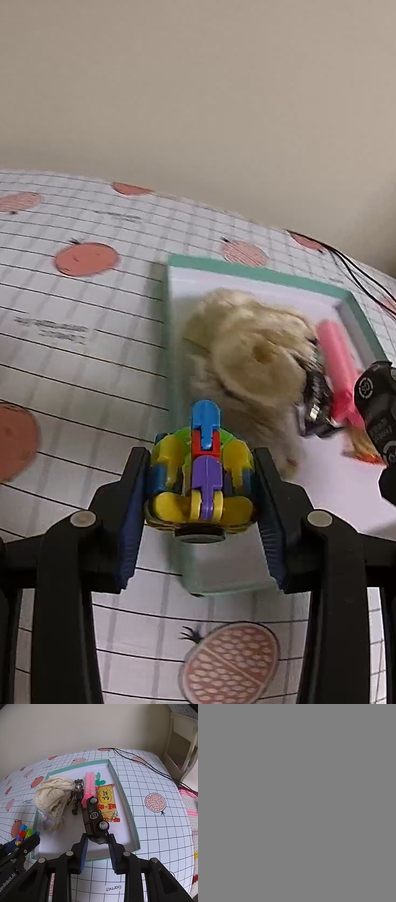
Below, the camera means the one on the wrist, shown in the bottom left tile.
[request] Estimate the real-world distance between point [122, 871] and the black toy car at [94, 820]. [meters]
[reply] ~0.067 m
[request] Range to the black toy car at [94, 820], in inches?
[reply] ~4.4 in
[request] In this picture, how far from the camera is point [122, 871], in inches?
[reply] ~2.4 in
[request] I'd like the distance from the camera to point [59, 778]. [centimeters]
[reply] ~20.2 cm
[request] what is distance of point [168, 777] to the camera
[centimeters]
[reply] ~27.3 cm
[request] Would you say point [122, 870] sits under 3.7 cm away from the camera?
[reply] no
